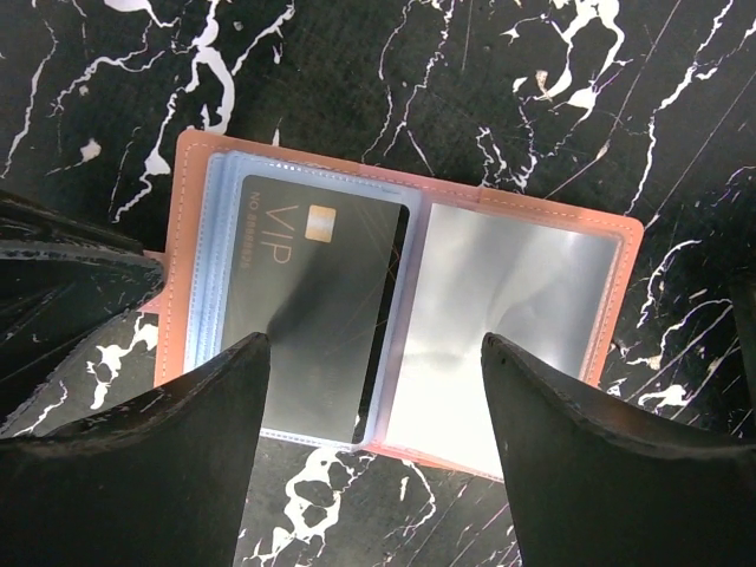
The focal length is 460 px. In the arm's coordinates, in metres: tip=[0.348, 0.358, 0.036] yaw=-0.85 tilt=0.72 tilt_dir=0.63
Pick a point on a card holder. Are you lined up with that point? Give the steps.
Card holder: pixel (476, 241)
Where the gripper would land if lowered vertically: (374, 339)
Offset right in the image ~ 0.033 m
Offset up in the image ~ 0.033 m
Image right, in the arm's axes = (cos(yaw), sin(yaw)) = (cos(-0.85), sin(-0.85)) = (0.660, -0.751)
Image up, in the arm's axes = (-sin(yaw), cos(yaw)) = (0.751, 0.660)
Move = offset right * image right + offset up * image up = 0.033 * (0.660, -0.751) + 0.033 * (0.751, 0.660) = (0.047, -0.003) m
New position = tip + move = (0.348, 0.358) + (0.047, -0.003) = (0.395, 0.355) m
Length of the move = sqrt(0.047**2 + (-0.003)**2) = 0.047 m
Lined up (within 0.02 m)? 0.047 >= 0.02, so no
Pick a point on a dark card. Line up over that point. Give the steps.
Dark card: pixel (315, 251)
Where the gripper would land if lowered vertically: (374, 339)
Offset right in the image ~ -0.019 m
Offset up in the image ~ 0.031 m
Image right, in the arm's axes = (cos(yaw), sin(yaw)) = (cos(-0.85), sin(-0.85)) = (0.660, -0.751)
Image up, in the arm's axes = (-sin(yaw), cos(yaw)) = (0.751, 0.660)
Move = offset right * image right + offset up * image up = -0.019 * (0.660, -0.751) + 0.031 * (0.751, 0.660) = (0.011, 0.035) m
New position = tip + move = (0.348, 0.358) + (0.011, 0.035) = (0.359, 0.393) m
Length of the move = sqrt(0.011**2 + 0.035**2) = 0.037 m
Lined up to begin with (within 0.02 m)? 0.037 >= 0.02, so no
